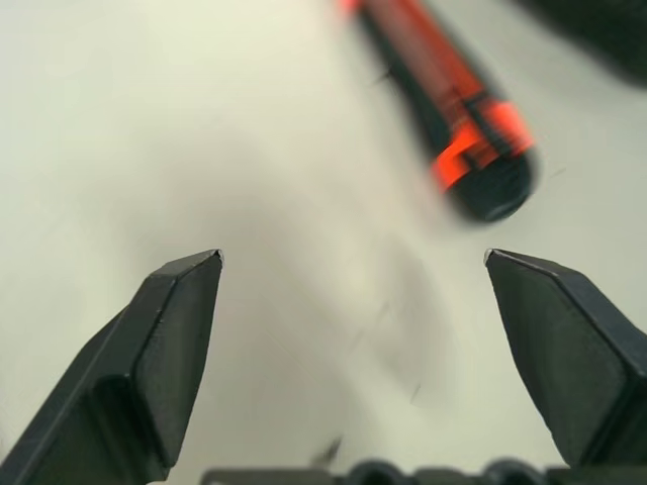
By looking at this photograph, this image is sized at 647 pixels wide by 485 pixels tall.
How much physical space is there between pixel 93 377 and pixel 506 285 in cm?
8.5

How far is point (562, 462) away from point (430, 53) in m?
0.148

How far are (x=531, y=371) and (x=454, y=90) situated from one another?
0.112 m

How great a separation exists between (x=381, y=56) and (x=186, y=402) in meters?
0.153

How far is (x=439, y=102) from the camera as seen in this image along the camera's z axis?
154 millimetres

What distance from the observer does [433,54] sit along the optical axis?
15.9cm

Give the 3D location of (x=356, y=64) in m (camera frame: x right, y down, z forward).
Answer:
(0.014, -0.074, 0.161)

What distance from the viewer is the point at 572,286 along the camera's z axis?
0.072 meters

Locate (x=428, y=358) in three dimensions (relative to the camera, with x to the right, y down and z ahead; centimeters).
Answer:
(3.5, 3.7, 13.0)

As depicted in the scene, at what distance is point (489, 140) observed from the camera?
0.144 meters

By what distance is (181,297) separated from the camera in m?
0.074

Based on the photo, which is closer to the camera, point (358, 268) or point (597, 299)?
point (597, 299)

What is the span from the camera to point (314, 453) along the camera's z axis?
0.116 metres

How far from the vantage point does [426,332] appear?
133 mm

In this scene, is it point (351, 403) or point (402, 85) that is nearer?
point (351, 403)

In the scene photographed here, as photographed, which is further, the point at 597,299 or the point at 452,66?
the point at 452,66

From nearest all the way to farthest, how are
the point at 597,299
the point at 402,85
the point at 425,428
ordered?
the point at 597,299 < the point at 425,428 < the point at 402,85

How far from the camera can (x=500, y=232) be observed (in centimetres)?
14.3

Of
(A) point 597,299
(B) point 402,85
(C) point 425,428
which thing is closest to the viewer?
(A) point 597,299

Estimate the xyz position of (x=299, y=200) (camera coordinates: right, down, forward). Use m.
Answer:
(-0.008, -0.016, 0.142)

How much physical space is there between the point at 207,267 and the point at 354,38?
0.129m

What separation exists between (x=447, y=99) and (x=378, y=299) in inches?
3.23

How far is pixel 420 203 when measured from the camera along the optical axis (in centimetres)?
14.7
